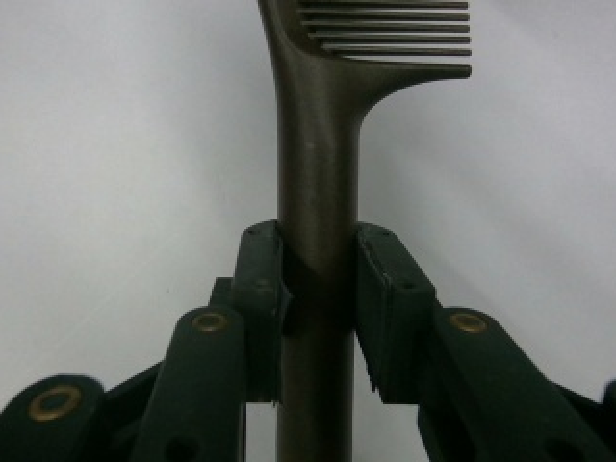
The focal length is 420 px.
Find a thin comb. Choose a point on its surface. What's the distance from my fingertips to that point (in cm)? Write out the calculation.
Where the fingertips would meet: pixel (313, 255), depth ≈ 11.2 cm
Thin comb: pixel (407, 29), depth ≈ 7.7 cm
Forward = object depth − fingertip depth = 7.7 − 11.2 = -3.5 cm
Right of the fingertips ≈ 1.5 cm
Down from the fingertips ≈ -4.4 cm
Straight-line distance = √(forward² + right² + down²) = √((-3.5)² + 1.5² + (-4.4)²) = 5.8 cm
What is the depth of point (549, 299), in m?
0.143
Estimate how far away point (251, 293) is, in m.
0.069
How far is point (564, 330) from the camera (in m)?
0.142
